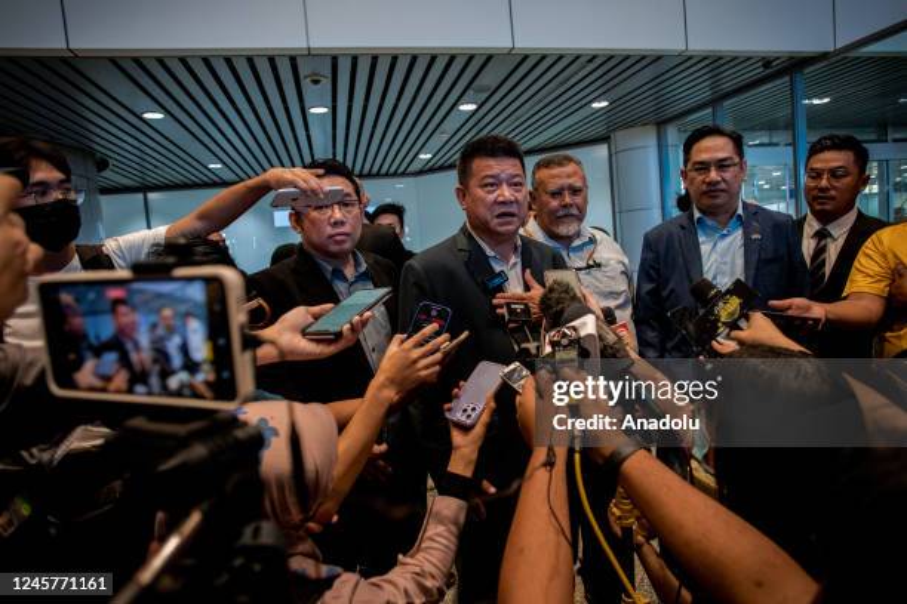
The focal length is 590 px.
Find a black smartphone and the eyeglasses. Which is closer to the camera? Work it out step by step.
Black smartphone: at (346, 313), depth ≈ 100.7 cm
Eyeglasses: at (52, 194), depth ≈ 115.3 cm
Comparison: 100.7 < 115.3
Closer: black smartphone
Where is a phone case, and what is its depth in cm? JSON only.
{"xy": [234, 329], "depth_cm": 49.9}
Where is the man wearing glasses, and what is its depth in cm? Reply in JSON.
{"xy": [713, 245], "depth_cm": 159.9}
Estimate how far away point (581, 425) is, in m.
0.786
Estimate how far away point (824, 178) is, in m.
1.799
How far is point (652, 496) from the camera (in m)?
0.701
